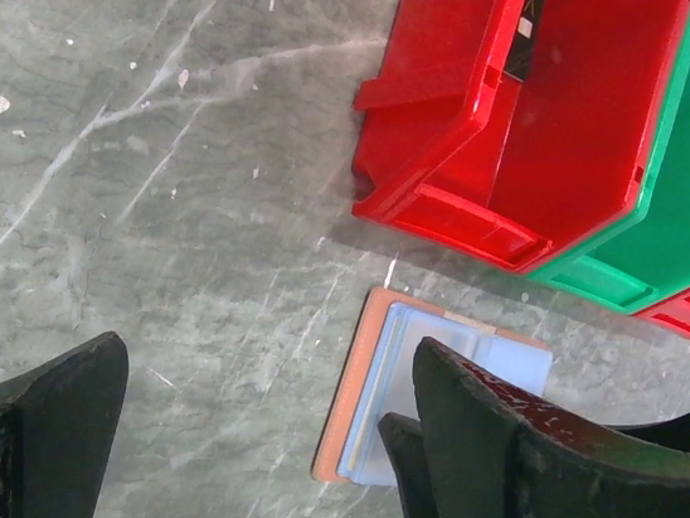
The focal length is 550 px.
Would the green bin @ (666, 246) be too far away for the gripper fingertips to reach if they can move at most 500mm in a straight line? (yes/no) No.
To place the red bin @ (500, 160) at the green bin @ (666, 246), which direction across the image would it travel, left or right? Right.
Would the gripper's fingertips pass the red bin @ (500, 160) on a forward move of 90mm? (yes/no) No.
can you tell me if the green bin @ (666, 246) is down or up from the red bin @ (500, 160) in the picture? Down.
